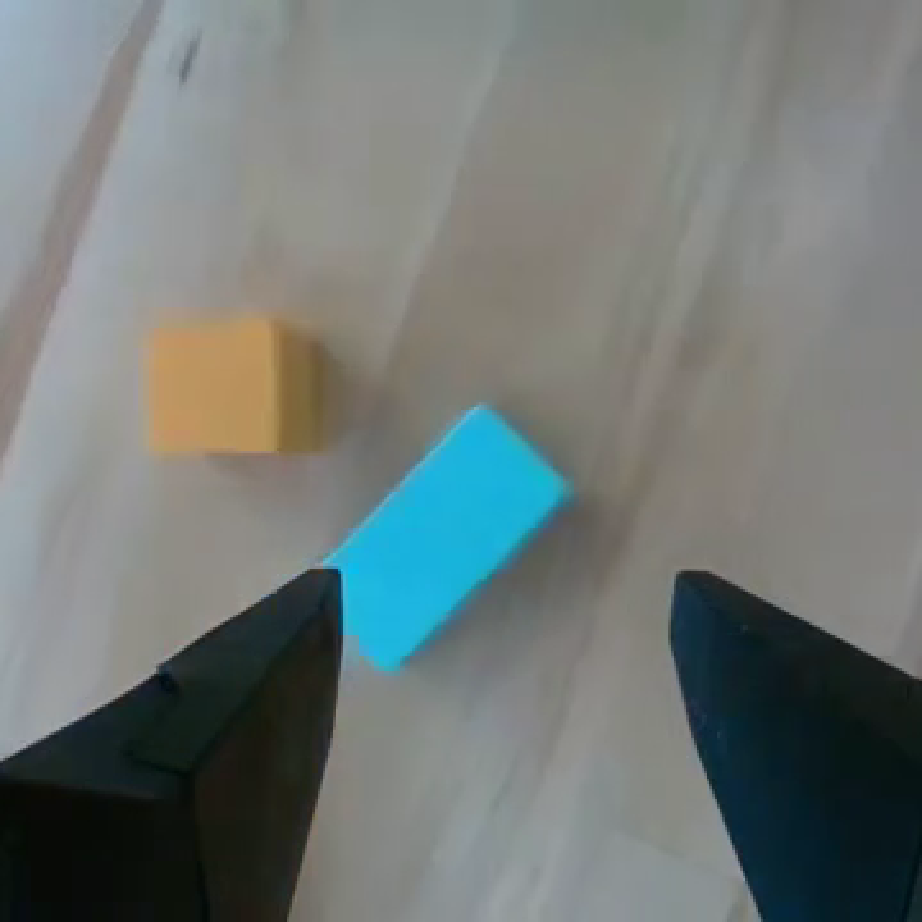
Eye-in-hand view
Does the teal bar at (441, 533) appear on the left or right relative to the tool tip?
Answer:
Left.
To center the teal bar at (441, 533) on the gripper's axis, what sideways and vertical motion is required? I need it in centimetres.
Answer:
It's 1.2 centimetres to the left and 2.1 centimetres down in the gripper's frame.
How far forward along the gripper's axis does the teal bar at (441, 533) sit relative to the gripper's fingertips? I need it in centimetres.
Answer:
7.2 centimetres.
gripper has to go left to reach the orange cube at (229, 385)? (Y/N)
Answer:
Y
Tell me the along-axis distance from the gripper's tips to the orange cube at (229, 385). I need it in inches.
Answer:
I'd say 3.0 inches.
